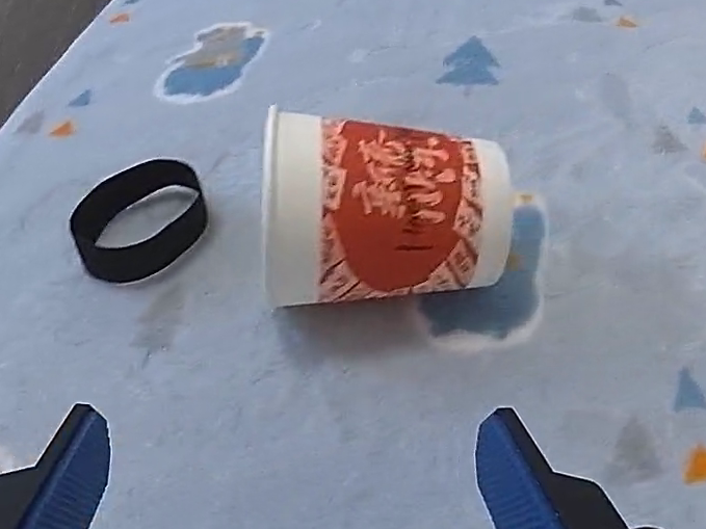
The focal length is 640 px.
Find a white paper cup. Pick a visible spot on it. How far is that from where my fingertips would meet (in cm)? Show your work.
Where the fingertips would meet: at (300, 428), depth ≈ 12.9 cm
White paper cup: at (371, 210), depth ≈ 19.5 cm
Forward = object depth - fingertip depth = 19.5 - 12.9 = 6.6 cm
Right of the fingertips ≈ 2.2 cm
Down from the fingertips ≈ -4.9 cm
Straight-line distance = √(forward² + right² + down²) = √(6.6² + 2.2² + (-4.9)²) = 8.5 cm
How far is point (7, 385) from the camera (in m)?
0.229
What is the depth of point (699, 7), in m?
0.368
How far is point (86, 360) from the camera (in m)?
0.234
